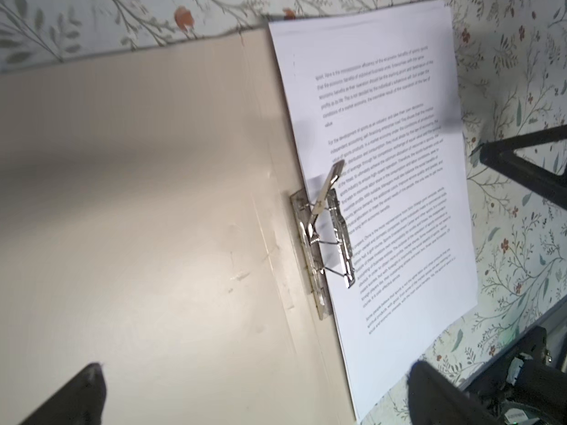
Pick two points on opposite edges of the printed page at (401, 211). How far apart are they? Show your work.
Actual span ≈ 30.9 cm
Edge pixels: (358, 14), (431, 343)
Apparent span = sqrt((431 - 358)^2 + (343 - 14)^2) = 337 px
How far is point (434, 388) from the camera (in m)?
0.08
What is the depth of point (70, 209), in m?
0.16
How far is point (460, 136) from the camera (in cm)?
32.4
